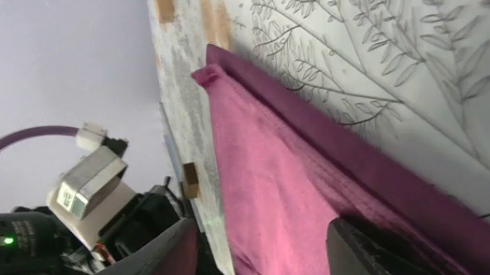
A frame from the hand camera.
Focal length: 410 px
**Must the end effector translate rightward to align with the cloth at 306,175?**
yes

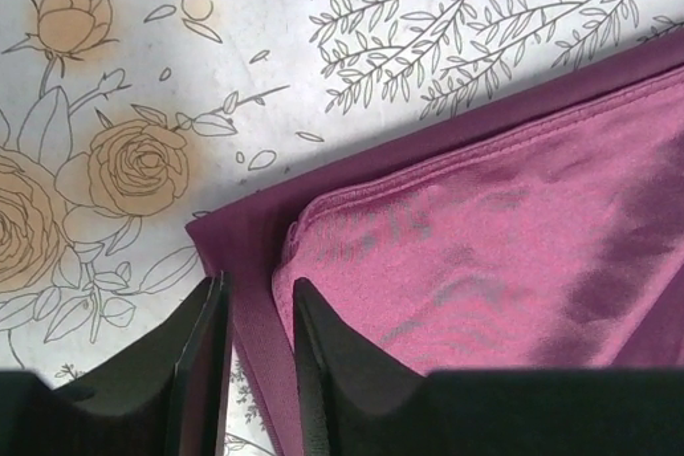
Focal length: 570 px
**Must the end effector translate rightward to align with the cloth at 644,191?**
yes

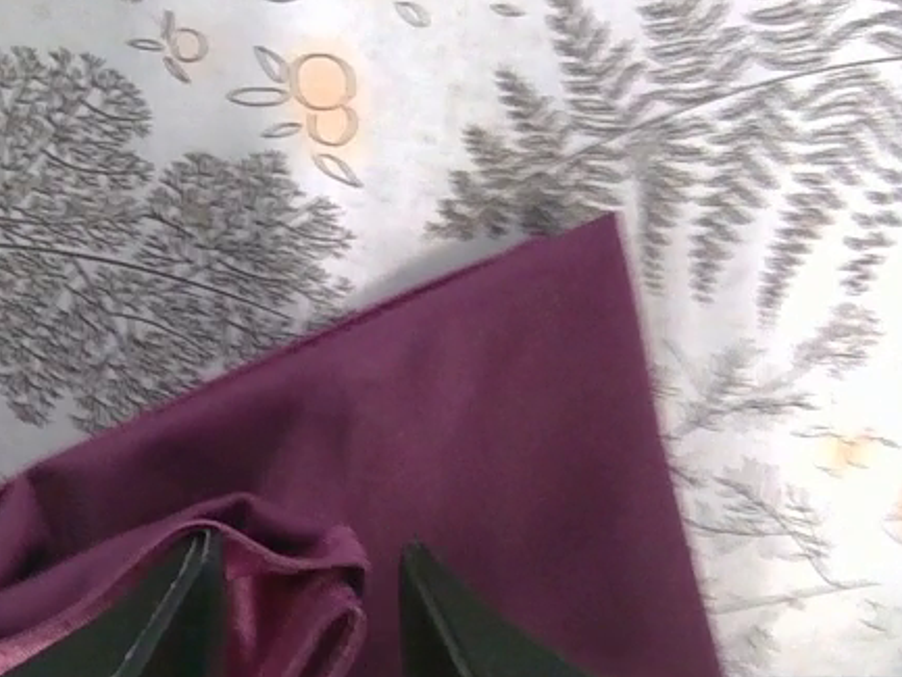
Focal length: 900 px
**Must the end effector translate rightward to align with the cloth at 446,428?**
yes

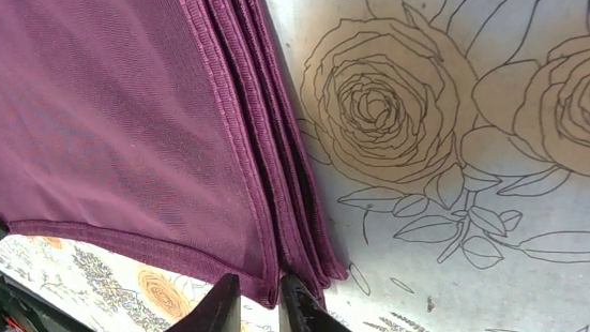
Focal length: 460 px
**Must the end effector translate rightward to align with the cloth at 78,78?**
no

